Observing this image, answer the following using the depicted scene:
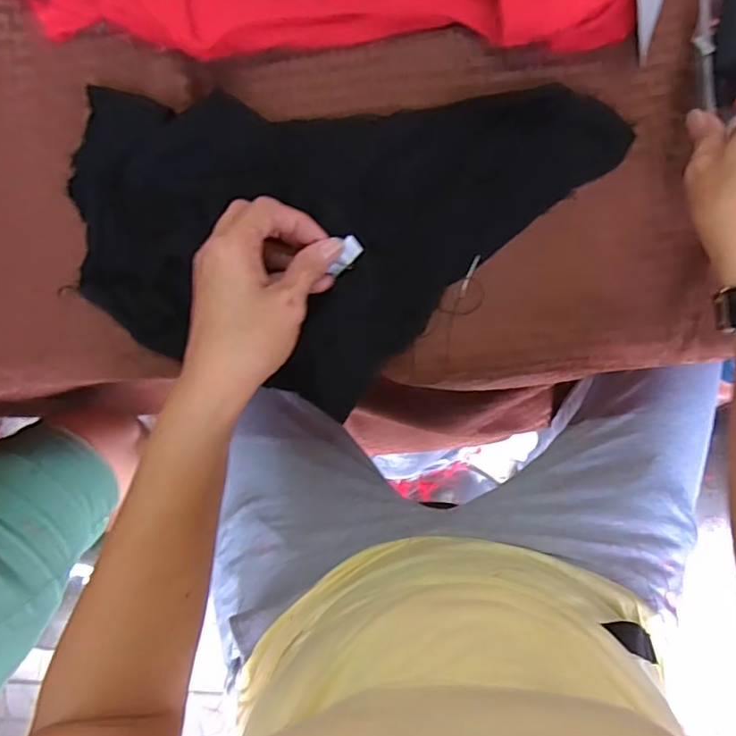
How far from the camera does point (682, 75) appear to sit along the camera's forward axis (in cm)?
43.0

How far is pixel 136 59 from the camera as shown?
463mm

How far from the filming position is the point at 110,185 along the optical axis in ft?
1.431

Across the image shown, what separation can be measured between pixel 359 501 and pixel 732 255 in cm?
37.5

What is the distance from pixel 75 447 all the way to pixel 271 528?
285 millimetres

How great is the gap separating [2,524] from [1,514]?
0.010 meters

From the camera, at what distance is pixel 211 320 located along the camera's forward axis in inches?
12.76

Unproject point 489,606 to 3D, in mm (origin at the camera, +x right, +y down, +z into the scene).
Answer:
(83, 163, 353)

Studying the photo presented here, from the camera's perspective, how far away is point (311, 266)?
36.0cm

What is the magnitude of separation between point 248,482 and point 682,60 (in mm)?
515

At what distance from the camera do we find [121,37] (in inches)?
18.48

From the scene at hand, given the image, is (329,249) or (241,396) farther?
(329,249)

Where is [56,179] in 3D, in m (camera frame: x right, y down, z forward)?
(-0.230, -0.137, 0.448)

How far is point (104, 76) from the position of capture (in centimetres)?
46.5

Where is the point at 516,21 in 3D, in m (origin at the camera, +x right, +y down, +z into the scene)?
(0.109, -0.245, 0.412)

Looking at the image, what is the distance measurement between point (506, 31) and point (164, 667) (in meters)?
0.487

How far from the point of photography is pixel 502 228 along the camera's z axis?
0.435 metres

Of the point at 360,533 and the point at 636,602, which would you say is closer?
the point at 636,602

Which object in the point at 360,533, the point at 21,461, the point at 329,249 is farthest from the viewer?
the point at 21,461

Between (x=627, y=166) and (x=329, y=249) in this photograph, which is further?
(x=627, y=166)

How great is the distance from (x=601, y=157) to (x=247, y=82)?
0.280m

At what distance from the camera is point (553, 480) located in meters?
0.527

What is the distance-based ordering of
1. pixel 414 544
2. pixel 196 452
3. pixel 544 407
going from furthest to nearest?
1. pixel 544 407
2. pixel 414 544
3. pixel 196 452
